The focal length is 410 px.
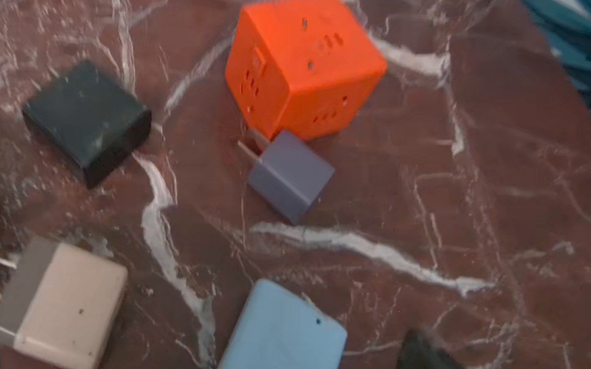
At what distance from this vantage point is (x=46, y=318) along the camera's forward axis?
156mm

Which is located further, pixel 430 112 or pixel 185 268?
pixel 430 112

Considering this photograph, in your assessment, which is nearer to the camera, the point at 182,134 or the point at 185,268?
the point at 185,268

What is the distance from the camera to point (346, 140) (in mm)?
276

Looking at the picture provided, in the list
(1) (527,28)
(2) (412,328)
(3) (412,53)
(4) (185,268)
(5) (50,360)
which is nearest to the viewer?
(5) (50,360)

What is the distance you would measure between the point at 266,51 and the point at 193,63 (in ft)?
0.252

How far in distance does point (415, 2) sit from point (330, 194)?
19.8cm

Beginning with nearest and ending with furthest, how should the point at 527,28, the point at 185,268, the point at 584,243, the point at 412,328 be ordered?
the point at 185,268
the point at 412,328
the point at 584,243
the point at 527,28

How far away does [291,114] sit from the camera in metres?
0.222

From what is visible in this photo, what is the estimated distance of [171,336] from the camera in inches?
7.70

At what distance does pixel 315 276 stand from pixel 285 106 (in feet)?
0.273

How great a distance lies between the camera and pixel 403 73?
12.56 inches

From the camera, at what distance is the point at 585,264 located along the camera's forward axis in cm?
29.1

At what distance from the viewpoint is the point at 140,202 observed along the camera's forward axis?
21.5 cm

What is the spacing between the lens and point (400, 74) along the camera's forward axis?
0.318 meters

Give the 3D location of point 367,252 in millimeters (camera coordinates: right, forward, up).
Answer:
(35, 248, -32)

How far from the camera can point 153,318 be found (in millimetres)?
195

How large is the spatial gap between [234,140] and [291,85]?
61 millimetres

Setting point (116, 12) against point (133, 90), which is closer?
point (133, 90)

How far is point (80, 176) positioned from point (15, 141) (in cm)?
5.0

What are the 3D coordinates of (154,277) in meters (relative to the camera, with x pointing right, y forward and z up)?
(-0.070, 0.203, -0.043)

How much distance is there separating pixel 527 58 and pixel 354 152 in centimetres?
18.3

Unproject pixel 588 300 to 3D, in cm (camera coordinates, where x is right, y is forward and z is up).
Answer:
(14.9, 28.0, -5.4)
